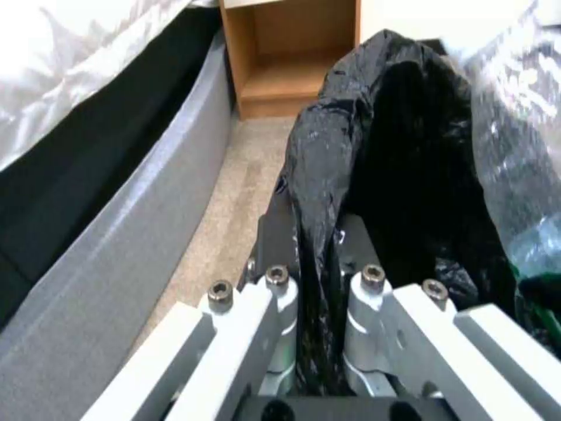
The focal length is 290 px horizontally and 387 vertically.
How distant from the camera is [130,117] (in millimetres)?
543

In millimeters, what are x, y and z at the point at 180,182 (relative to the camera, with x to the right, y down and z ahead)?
(-218, -45, 629)

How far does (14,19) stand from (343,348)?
1.400ft

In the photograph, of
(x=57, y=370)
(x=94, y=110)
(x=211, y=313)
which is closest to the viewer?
(x=211, y=313)

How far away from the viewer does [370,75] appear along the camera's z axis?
134mm

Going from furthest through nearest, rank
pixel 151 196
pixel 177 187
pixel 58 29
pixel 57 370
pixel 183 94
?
pixel 183 94 → pixel 177 187 → pixel 151 196 → pixel 57 370 → pixel 58 29

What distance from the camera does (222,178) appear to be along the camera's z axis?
2.669ft

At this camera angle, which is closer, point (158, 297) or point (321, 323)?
point (321, 323)

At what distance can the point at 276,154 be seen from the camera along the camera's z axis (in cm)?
85.0

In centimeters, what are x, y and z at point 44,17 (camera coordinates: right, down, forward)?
(-28.6, -17.6, 34.3)

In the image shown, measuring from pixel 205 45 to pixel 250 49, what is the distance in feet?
0.834

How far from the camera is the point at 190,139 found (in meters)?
0.657

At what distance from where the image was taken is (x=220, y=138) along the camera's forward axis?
2.728 feet

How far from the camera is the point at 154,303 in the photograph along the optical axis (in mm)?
578

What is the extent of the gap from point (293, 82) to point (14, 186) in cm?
78.0

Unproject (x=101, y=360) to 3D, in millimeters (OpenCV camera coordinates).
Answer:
(-300, 189, 475)

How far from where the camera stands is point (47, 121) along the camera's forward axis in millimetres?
374

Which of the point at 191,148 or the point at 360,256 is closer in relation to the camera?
the point at 360,256

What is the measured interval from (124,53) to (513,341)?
1.934 ft

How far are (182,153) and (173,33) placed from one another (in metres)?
0.235

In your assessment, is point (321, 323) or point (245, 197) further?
point (245, 197)

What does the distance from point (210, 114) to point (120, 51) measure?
0.290 m

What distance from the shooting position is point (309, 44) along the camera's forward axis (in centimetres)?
112.9
